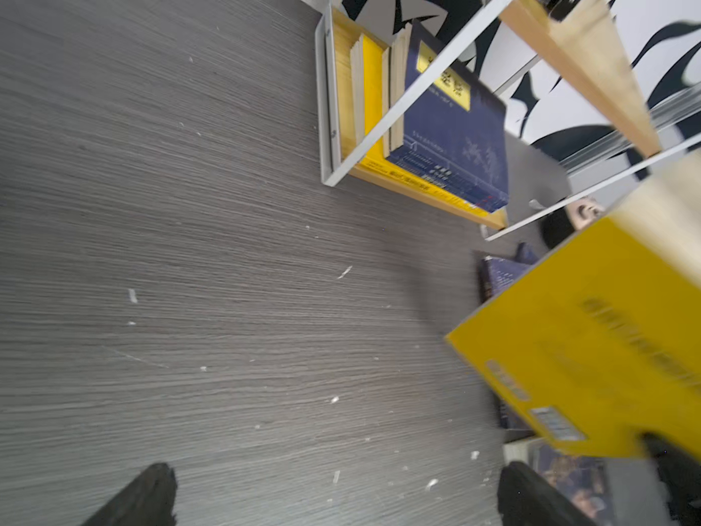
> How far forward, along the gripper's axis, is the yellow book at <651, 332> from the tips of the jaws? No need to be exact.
9 centimeters.
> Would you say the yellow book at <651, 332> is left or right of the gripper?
Right.
